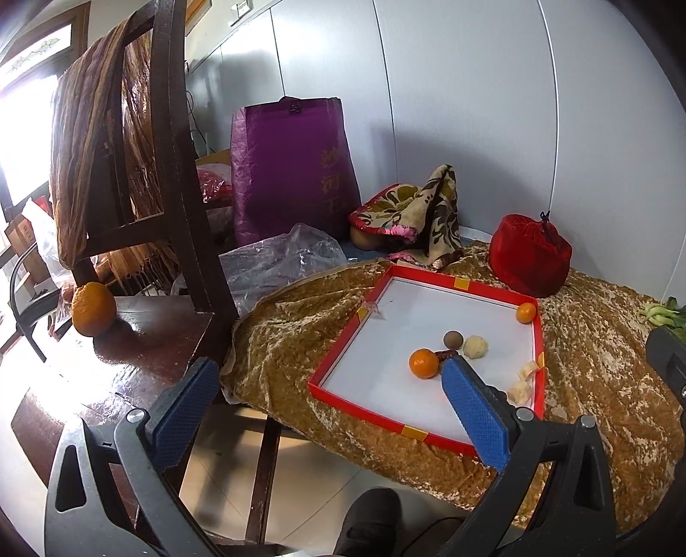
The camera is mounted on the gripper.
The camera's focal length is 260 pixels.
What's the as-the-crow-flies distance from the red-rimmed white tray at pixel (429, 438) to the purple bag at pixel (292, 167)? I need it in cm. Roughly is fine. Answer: 43
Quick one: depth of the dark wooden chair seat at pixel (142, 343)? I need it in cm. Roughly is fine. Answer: 28
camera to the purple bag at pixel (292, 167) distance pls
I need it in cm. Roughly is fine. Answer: 42
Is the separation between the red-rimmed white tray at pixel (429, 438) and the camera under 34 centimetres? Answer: Yes.
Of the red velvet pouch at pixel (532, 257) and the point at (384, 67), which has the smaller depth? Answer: red velvet pouch at pixel (532, 257)
